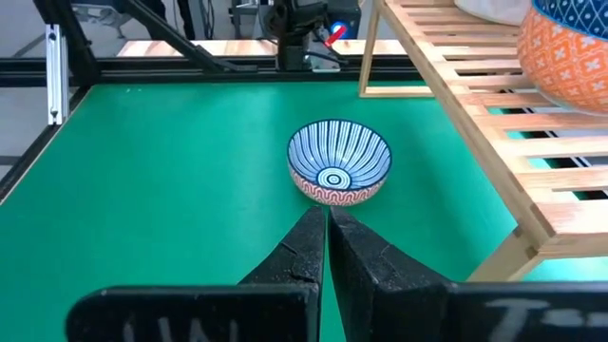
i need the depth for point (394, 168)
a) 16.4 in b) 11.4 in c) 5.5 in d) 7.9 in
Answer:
a) 16.4 in
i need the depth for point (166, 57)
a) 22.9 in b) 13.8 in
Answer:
a) 22.9 in
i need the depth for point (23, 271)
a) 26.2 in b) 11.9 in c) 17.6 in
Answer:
b) 11.9 in
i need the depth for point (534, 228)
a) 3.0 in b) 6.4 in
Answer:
b) 6.4 in
